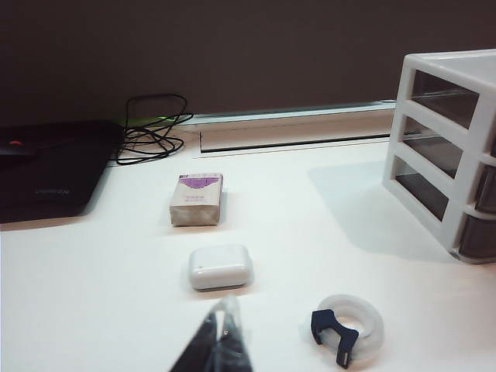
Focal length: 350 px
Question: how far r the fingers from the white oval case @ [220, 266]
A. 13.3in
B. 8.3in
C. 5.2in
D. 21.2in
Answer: B.

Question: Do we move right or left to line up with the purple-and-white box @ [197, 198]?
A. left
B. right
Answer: A.

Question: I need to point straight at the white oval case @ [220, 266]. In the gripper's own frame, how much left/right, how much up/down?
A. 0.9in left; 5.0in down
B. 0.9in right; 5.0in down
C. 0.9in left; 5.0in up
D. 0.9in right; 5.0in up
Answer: A.

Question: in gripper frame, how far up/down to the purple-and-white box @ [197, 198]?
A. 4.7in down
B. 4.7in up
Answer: A.

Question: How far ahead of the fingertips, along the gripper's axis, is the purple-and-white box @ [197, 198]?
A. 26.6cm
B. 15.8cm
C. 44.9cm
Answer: A.

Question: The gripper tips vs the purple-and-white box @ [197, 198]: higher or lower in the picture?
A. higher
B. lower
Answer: B.

